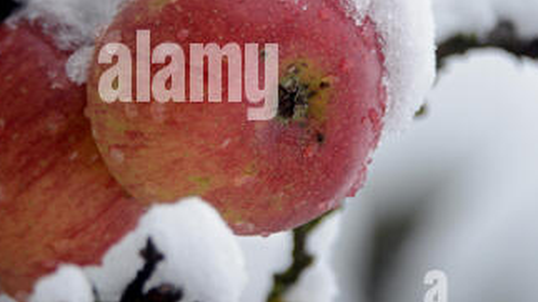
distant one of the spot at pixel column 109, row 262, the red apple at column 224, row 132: The spot at pixel column 109, row 262
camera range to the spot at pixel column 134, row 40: 25.6 centimetres
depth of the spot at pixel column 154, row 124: 25.7 centimetres
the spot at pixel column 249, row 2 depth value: 25.2 centimetres
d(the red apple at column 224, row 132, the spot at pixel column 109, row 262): 6.7 centimetres
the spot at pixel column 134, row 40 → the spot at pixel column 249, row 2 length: 2.9 centimetres
